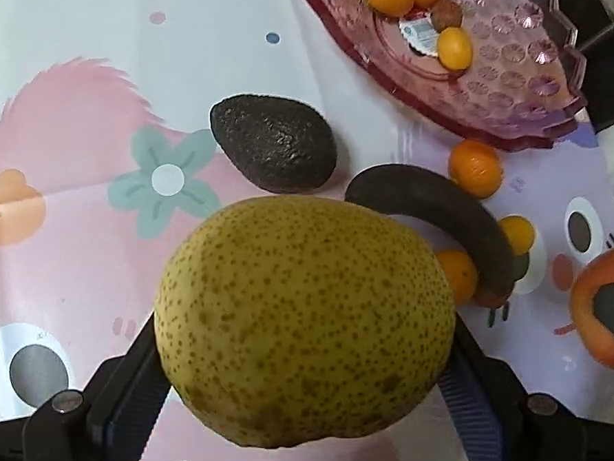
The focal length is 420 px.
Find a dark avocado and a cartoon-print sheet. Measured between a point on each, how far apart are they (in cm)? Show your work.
Dark avocado: pixel (277, 142), depth ≈ 23.3 cm
Cartoon-print sheet: pixel (55, 157), depth ≈ 24.4 cm
Difference in the image plane ≈ 14.8 cm
Depth difference = 24.4 - 23.3 = 1.1 cm
Straight-line distance = √(difference in the image plane² + depth difference²) = √(14.8² + 1.1²) = 14.8 cm
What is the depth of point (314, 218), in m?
0.085
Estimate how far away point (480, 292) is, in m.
0.278
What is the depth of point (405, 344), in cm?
7.7
